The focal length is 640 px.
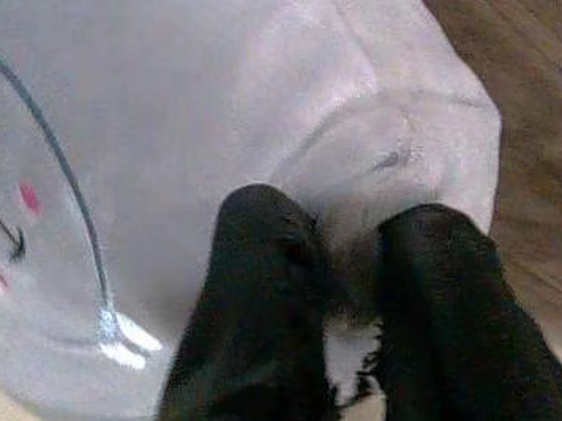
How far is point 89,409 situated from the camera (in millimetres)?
193

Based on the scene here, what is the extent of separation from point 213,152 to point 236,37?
0.83 inches

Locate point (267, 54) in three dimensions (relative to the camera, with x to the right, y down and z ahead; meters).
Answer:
(-0.002, -0.027, 0.108)

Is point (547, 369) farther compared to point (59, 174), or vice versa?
point (59, 174)

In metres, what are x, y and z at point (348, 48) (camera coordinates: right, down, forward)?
(0.011, -0.027, 0.105)

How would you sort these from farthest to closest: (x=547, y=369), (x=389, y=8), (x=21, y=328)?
1. (x=21, y=328)
2. (x=389, y=8)
3. (x=547, y=369)

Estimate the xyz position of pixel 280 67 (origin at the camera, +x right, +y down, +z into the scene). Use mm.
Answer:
(0, -24, 107)

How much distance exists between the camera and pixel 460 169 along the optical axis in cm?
11.0

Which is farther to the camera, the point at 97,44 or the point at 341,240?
the point at 97,44

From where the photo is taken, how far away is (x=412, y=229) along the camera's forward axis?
8.0 cm

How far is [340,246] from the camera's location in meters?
0.094

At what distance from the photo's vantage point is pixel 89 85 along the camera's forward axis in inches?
5.17

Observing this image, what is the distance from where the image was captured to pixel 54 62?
136mm

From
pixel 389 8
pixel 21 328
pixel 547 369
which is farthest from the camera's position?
pixel 21 328

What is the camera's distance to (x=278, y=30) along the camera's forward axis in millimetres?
108

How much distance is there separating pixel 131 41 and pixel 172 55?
0.011 meters

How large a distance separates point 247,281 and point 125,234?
71 mm

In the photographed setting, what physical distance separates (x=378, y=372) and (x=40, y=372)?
14.4 cm

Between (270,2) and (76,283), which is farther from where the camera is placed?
(76,283)

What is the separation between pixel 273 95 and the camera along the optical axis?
10.8 cm

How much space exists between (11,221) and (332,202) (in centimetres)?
10.4

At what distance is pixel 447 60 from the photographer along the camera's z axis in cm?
12.3

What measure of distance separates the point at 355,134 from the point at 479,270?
0.036 metres
